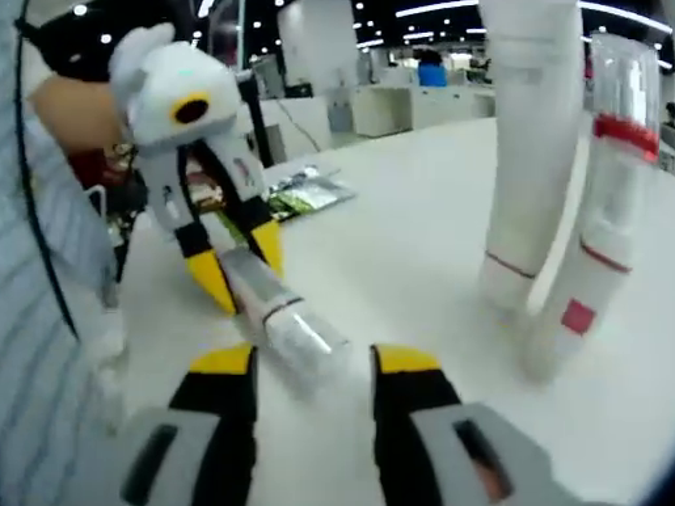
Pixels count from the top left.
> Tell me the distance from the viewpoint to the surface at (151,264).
about 0.247 m
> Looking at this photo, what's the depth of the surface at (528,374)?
about 0.117 m
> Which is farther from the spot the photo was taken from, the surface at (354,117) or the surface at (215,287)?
the surface at (354,117)
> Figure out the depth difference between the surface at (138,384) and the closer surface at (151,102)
about 0.021 m
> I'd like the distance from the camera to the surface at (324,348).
about 0.126 m
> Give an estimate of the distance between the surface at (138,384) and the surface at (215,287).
about 0.091 m
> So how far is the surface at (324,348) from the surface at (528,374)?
about 0.118 m
